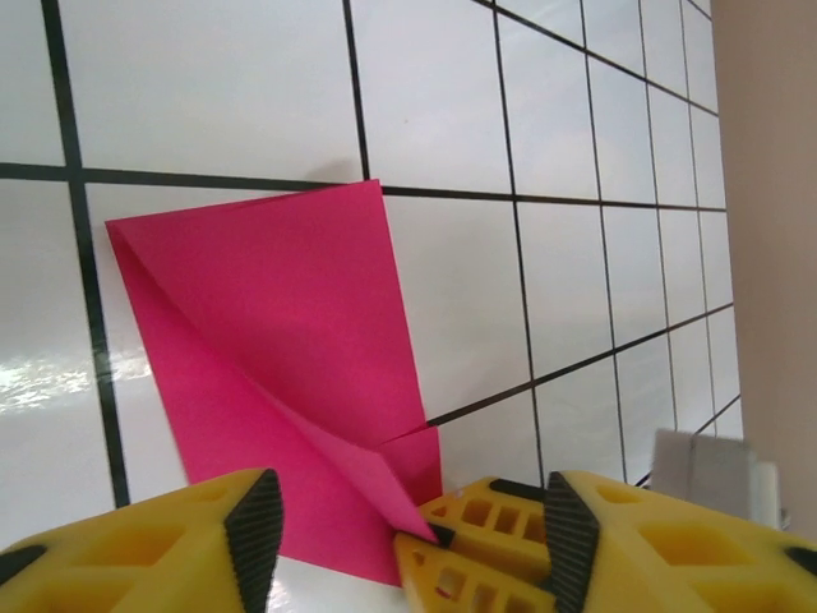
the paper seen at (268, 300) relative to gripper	47 millimeters left, 1 millimeter up, 82 millimeters forward
